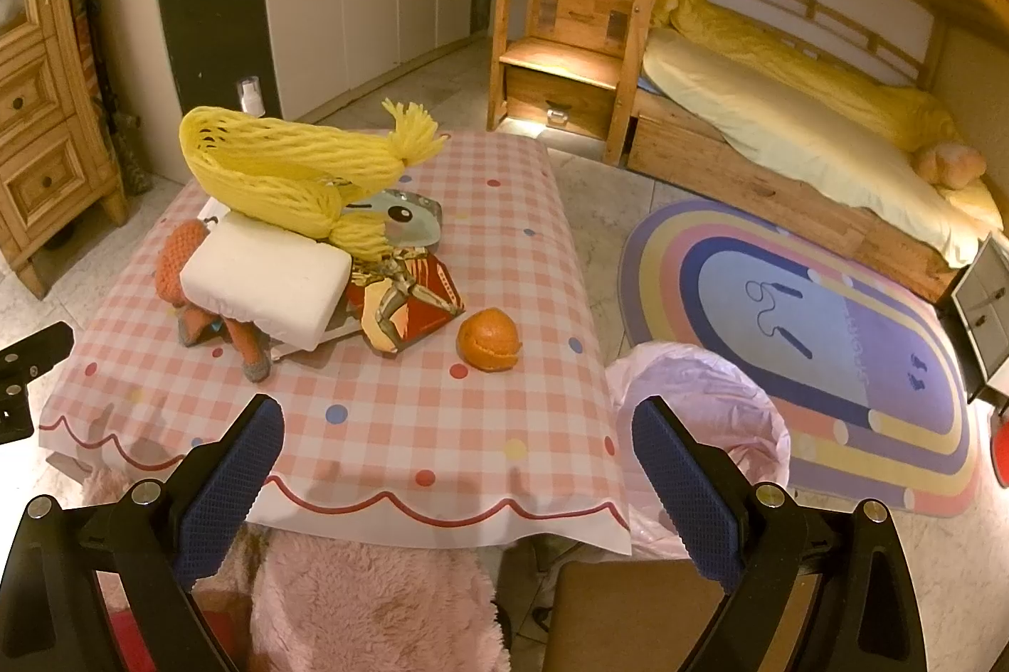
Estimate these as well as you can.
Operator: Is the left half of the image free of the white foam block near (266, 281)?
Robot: no
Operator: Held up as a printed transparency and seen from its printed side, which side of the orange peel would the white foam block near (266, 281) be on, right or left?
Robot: left
